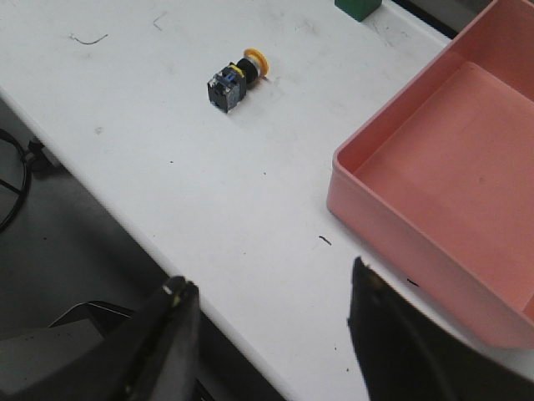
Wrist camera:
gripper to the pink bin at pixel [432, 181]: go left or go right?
I'm going with right.
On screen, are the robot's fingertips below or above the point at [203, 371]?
The robot's fingertips appear above the point at [203, 371] in the picture.
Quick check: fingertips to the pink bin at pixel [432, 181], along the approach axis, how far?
Estimated 344 mm.
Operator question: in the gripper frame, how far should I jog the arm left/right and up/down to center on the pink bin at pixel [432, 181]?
You'd move 185 mm right and 83 mm down.
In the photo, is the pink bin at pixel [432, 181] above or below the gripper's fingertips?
In the photo, the pink bin at pixel [432, 181] is above the gripper's fingertips.
